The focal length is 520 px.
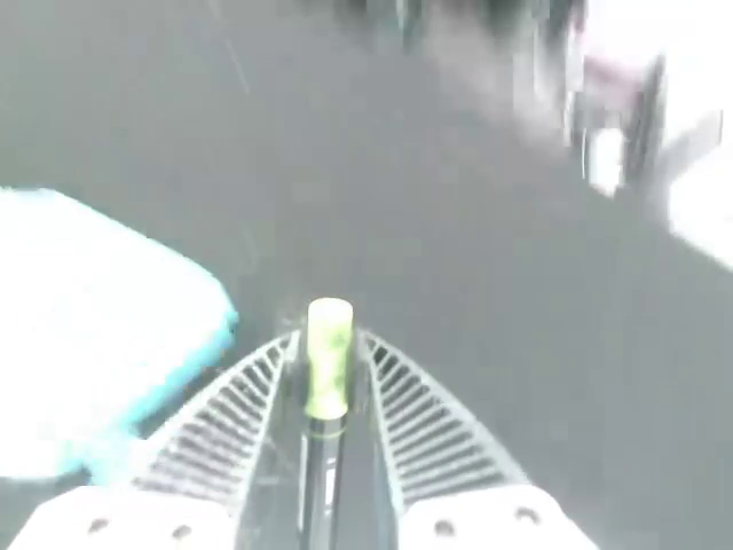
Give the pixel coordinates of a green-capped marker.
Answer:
(329,345)

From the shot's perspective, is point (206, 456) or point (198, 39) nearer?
point (206, 456)

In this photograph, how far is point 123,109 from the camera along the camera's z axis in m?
0.373

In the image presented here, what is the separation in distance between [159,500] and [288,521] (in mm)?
216

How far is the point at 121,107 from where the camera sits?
1.226 ft

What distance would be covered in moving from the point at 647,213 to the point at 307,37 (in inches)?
12.75

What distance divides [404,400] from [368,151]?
0.324 metres

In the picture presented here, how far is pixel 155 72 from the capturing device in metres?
0.391

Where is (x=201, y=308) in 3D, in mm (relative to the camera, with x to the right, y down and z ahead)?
(-91, 23, 298)

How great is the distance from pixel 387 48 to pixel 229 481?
435 mm

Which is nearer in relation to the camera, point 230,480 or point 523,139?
point 230,480

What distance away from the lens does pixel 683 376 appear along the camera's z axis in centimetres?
38.6

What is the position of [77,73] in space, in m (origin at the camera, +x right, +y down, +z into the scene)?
(-0.204, -0.141, 0.376)

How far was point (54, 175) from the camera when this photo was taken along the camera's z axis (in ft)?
1.125

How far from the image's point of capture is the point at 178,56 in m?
0.402

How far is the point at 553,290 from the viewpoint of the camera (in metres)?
0.392

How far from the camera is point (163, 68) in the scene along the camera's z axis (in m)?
0.394

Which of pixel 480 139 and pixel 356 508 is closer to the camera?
pixel 356 508
